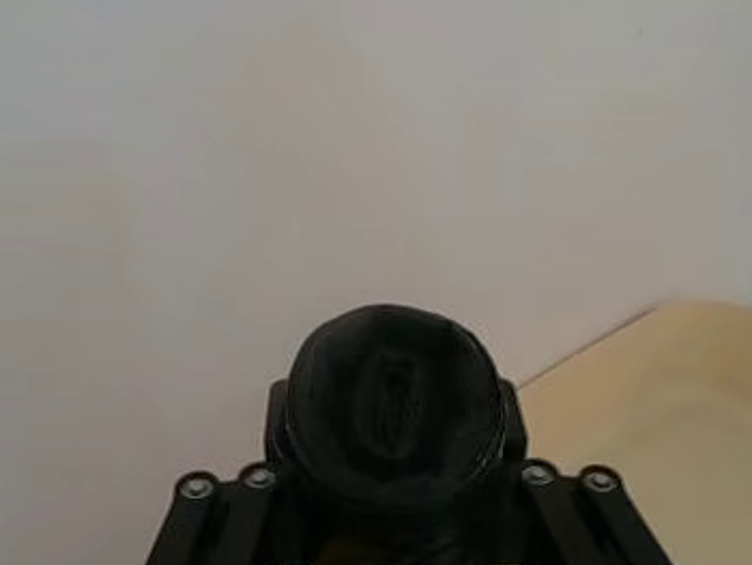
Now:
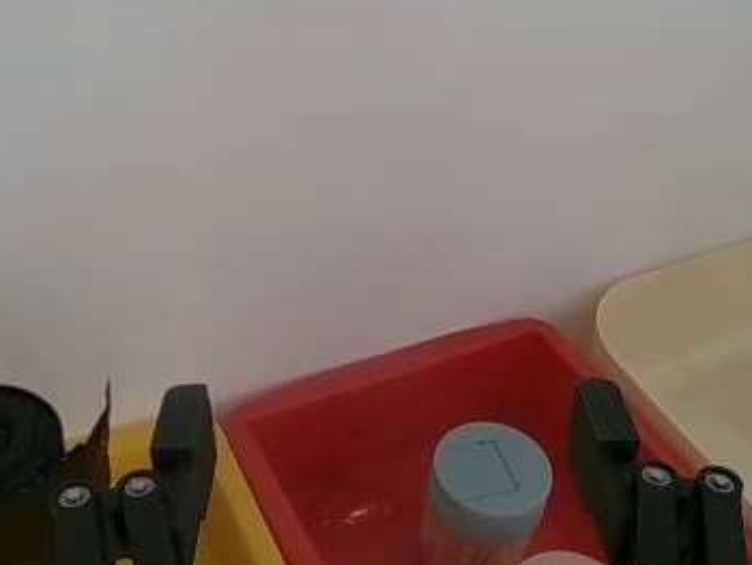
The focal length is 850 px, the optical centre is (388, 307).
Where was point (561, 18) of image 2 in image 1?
[212, 272]
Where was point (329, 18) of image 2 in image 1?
out of view
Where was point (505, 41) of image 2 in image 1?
[153, 312]
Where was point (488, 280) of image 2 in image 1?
hidden
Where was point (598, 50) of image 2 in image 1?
[267, 288]
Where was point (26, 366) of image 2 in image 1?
out of view
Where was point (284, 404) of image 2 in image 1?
out of view
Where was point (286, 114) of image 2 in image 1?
out of view
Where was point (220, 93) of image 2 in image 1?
out of view
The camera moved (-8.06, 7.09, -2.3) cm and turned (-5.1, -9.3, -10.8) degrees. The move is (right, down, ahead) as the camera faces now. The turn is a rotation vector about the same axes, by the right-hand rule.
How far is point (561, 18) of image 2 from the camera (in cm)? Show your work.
Same point in image 1: (212, 272)
Lens distortion: small
With the camera's turn undone = (212, 272) rotated by (5.1, 9.3, 10.8) degrees = (367, 178)
Shift in x = 367 − 561 = -194 px
Pixels from centre = 367 − 388 = -21 px
Depth = (focal length × move right − pixels from centre × move ahead) ÷ shift = (850 × (-8.06) − (-21) × (-2.3)) ÷ (-194) = (-6851 − 48.3) ÷ (-194) = -6899.3 ÷ (-194) = 35.6 cm
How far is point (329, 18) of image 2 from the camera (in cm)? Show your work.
Same point in image 1: out of view, so can't triangulate
Depth ≈ 30.4 cm
